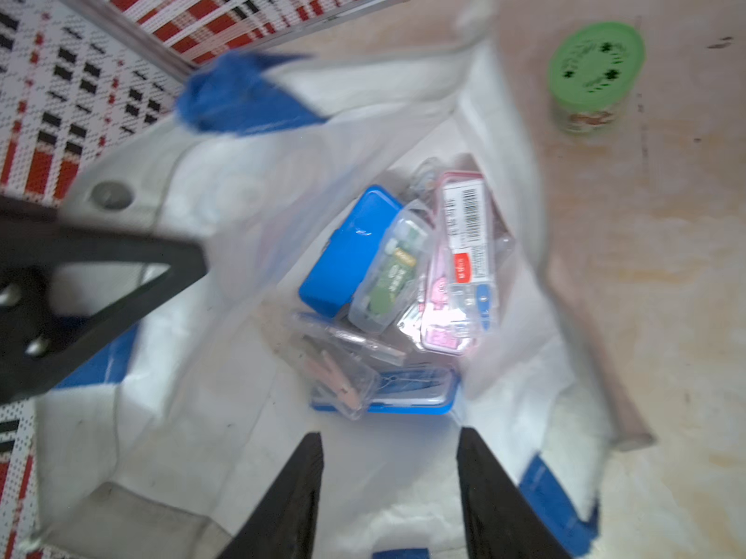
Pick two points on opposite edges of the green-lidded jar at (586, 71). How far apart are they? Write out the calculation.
Physical span ≈ 7.0 cm
Endpoints: (553, 53), (627, 93)
Apparent span = sqrt((627 - 553)^2 + (93 - 53)^2) = 84 px
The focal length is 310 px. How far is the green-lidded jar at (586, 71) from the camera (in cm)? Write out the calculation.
Distance = focal length * physical span / apparent span = 310 * 7.0 / 84 = 25.8 cm
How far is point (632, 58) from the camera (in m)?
0.250
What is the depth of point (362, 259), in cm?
32.2
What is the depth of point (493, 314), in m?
0.273
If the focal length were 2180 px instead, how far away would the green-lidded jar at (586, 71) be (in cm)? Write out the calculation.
Distance = focal length * physical span / apparent span = 2180 * 7.0 / 84 = 181.7 cm
